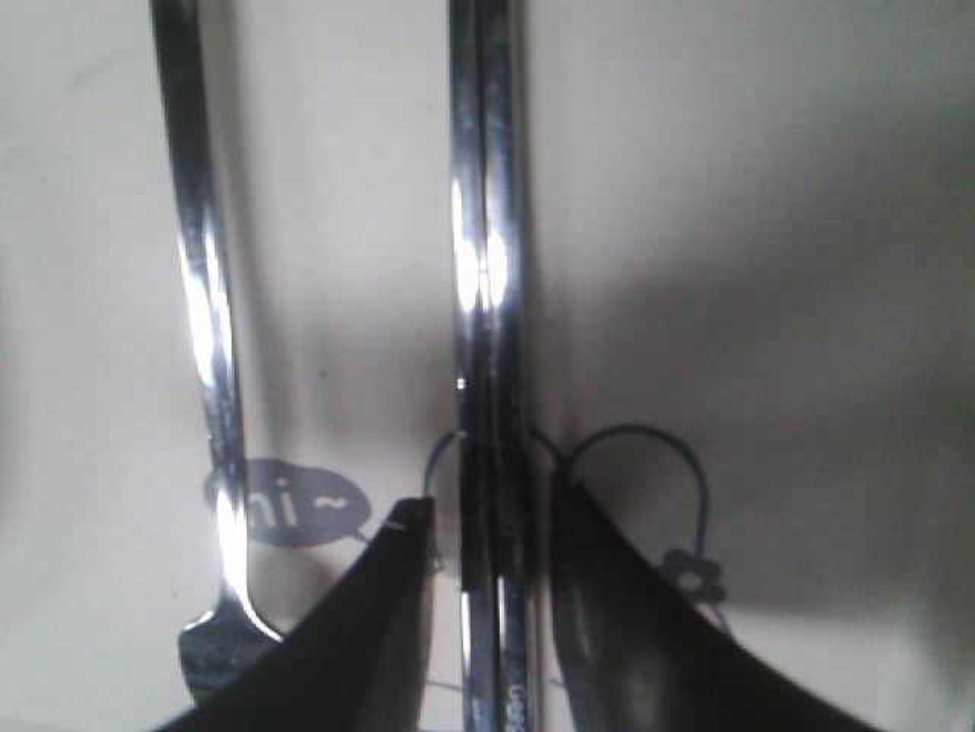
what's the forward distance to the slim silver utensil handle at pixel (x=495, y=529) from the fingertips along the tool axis Roughly 12 millimetres.
